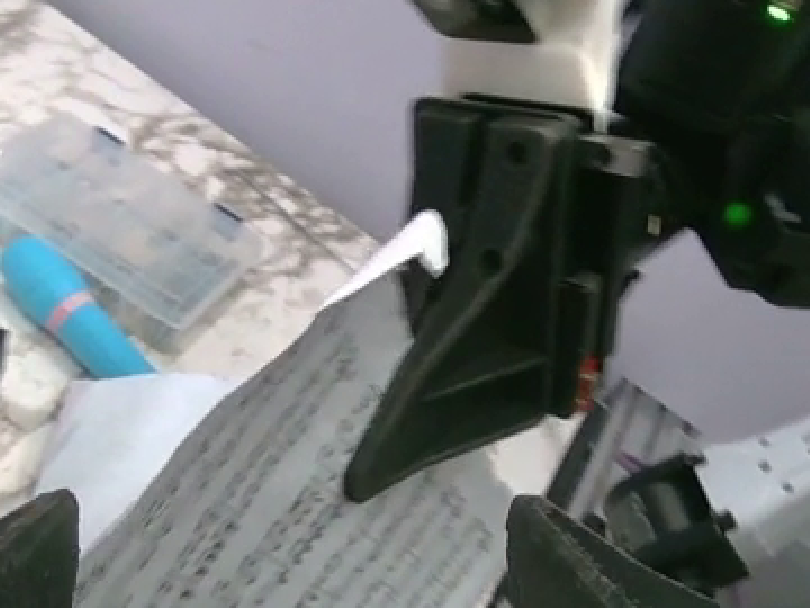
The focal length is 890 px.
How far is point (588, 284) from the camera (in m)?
0.278
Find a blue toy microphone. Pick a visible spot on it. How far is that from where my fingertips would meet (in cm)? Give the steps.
Where the fingertips would meet: at (291, 515), depth ≈ 14.9 cm
Blue toy microphone: at (46, 284), depth ≈ 59.4 cm
Ahead = object depth − fingertip depth = 59.4 − 14.9 = 44.5 cm
Right of the fingertips ≈ -18.6 cm
Down from the fingertips ≈ -9.8 cm
Total distance = √(ahead² + right² + down²) = √(44.5² + (-18.6)² + (-9.8)²) = 49.2 cm
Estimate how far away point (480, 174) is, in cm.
27.5
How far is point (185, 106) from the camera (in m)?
0.886
